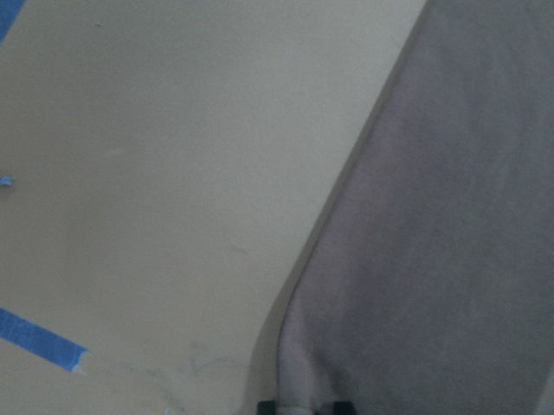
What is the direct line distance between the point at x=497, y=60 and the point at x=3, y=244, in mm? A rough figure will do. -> 217 millimetres
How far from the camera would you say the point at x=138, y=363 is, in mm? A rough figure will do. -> I'd say 157 millimetres.
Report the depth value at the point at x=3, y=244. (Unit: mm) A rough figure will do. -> Close to 160 millimetres.
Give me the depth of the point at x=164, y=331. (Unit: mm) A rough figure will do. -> Depth: 158 millimetres.
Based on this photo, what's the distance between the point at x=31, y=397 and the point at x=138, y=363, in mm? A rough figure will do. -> Around 43 millimetres.
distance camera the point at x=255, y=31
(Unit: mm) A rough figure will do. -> Depth: 170 millimetres.
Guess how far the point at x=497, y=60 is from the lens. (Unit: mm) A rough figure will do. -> About 171 millimetres.
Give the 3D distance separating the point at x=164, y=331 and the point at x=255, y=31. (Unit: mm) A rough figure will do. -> Best guess: 129 millimetres.
